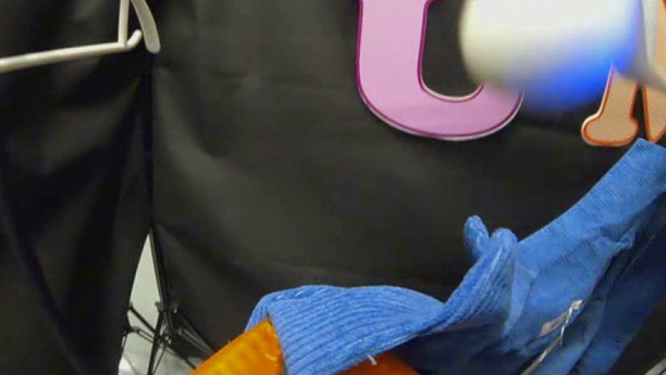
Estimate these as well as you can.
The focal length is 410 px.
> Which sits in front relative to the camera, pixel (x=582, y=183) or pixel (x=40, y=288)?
The closer one is pixel (x=40, y=288).
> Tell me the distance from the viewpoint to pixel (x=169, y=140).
657 mm.
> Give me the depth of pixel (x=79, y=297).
I'd say 565 mm.
